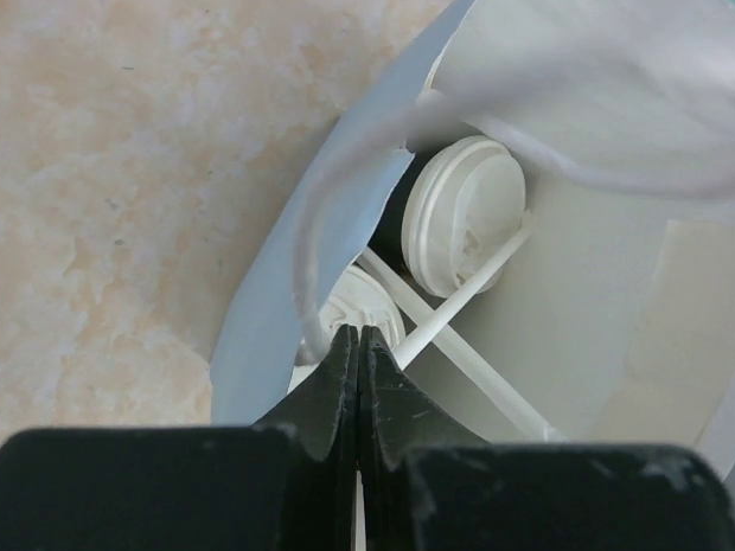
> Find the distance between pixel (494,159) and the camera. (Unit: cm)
roughly 26.1 cm
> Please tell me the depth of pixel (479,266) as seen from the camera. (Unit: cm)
roughly 27.1 cm
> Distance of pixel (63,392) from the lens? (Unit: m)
roughly 0.343 m
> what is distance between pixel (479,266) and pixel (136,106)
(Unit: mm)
roughly 250 mm
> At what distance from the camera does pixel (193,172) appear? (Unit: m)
roughly 0.355 m
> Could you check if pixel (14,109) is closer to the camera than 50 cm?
yes
